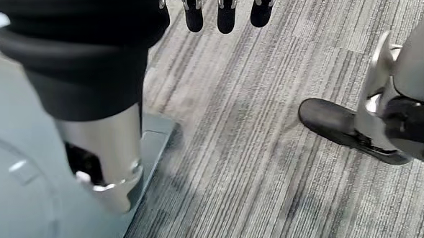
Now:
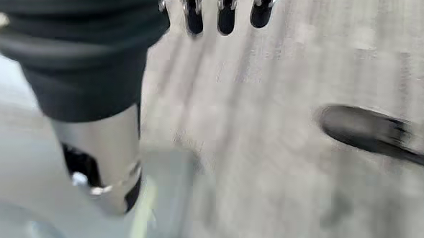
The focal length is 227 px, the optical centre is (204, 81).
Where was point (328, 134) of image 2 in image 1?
[303, 123]
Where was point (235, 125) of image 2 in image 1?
[221, 104]
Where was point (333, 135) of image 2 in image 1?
[308, 125]
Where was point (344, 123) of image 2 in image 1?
[320, 116]
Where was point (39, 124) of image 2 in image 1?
hidden
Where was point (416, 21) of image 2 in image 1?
[405, 34]
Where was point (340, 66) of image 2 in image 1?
[328, 64]
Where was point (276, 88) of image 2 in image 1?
[265, 75]
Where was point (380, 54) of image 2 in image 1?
[366, 59]
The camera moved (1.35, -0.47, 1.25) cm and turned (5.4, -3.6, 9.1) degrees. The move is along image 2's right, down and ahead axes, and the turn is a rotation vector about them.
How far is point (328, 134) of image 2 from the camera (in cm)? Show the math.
Match in image 1: (303, 123)
Lens distortion: small
Without the rotation = (303, 123) rotated by (-5.4, 3.6, -9.1) degrees = (330, 129)
Parallax in y = 129 - 134 = -5 px, too small to triangulate
Depth by eye ≈ 43.1 cm
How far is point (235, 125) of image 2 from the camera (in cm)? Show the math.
Match in image 1: (221, 104)
Lens distortion: small
Without the rotation = (221, 104) rotated by (-5.4, 3.6, -9.1) degrees = (241, 122)
Parallax in x = 241 - 235 = 6 px, too small to triangulate
Depth by eye ≈ 51.5 cm
